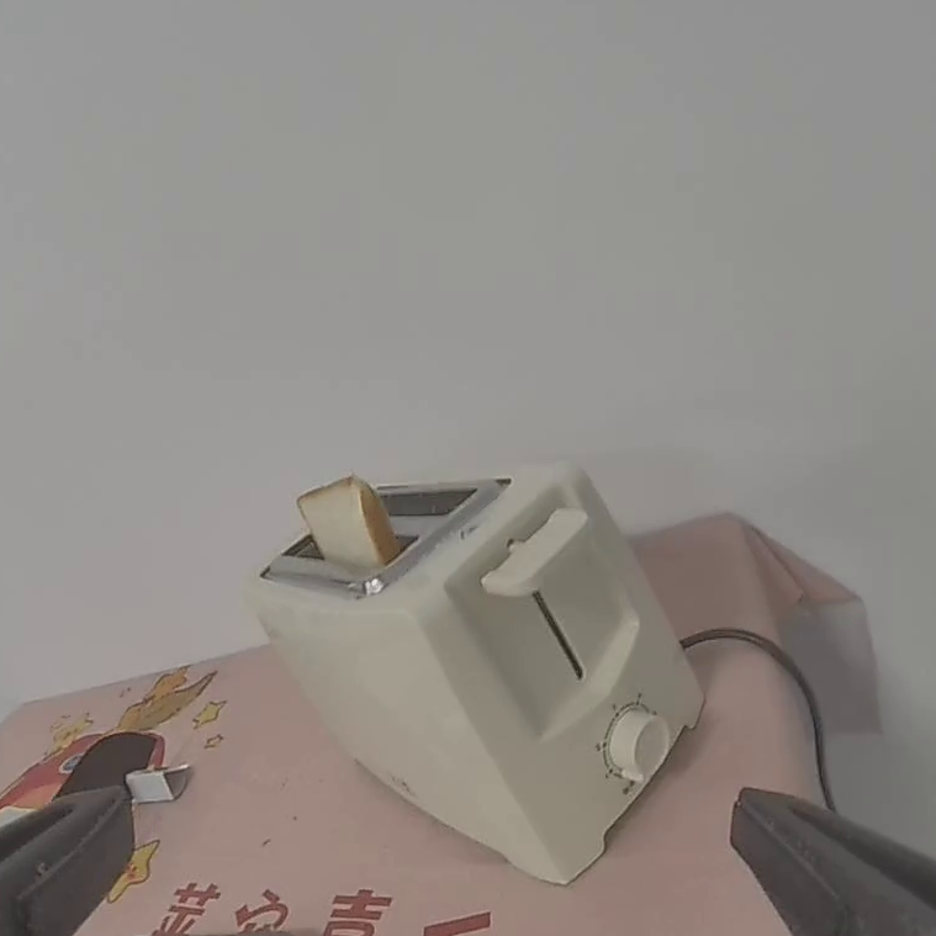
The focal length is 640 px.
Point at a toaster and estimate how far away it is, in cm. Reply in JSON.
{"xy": [460, 688], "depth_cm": 23.5}
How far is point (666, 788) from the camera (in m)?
0.284
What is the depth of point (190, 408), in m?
0.595
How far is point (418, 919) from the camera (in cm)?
28.0
